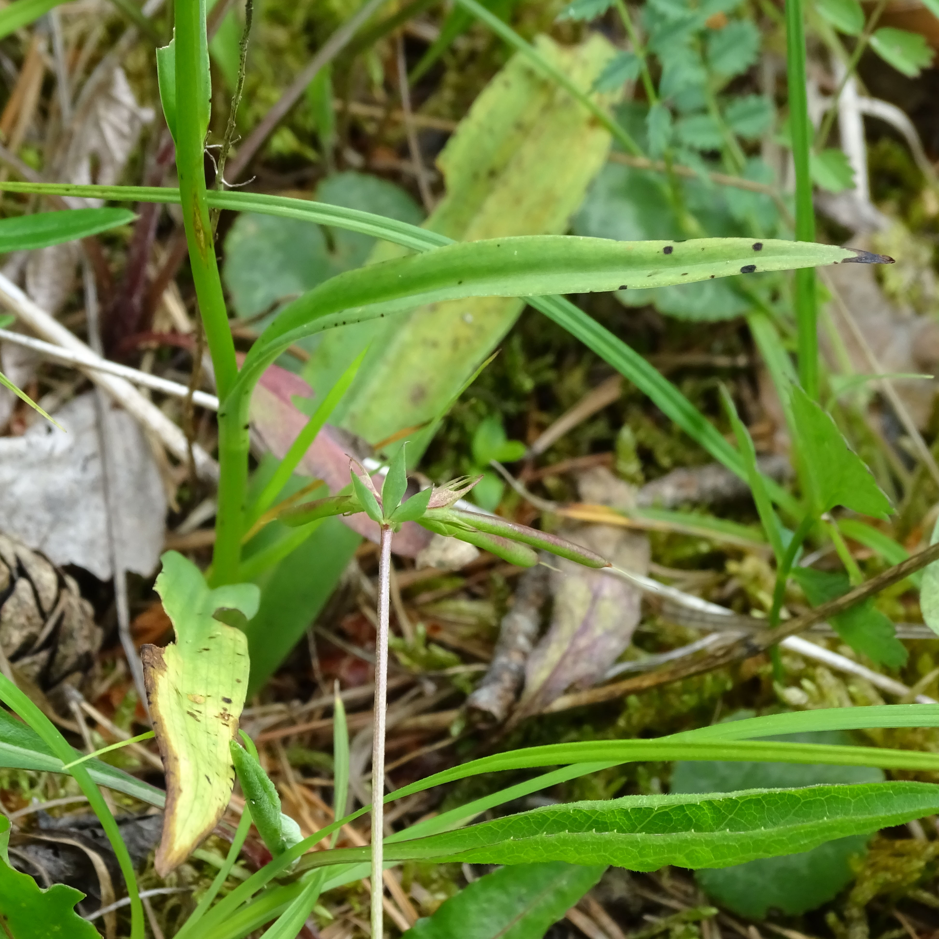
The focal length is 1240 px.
depth to the yellow withered leaf at <197, 700> (m)	0.183
camera depth of the seed pod at <519, 535> (m)	0.187
the seed pod at <519, 535> distance from point <421, 542> (m)	0.041
Distance (the yellow withered leaf at <197, 700>, point <104, 538>) (m)	0.079
deeper of point <104, 538> and point <855, 494>	point <104, 538>
